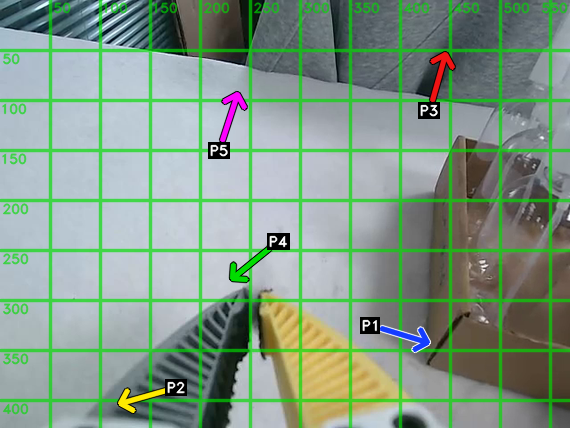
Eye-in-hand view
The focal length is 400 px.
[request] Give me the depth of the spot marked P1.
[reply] 26.4 centimetres
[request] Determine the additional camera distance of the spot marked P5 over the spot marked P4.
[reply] 19.6 centimetres
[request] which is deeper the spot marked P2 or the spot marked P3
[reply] the spot marked P3
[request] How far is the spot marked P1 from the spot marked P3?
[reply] 40.8 centimetres
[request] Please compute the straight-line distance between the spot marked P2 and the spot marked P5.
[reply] 45.2 centimetres
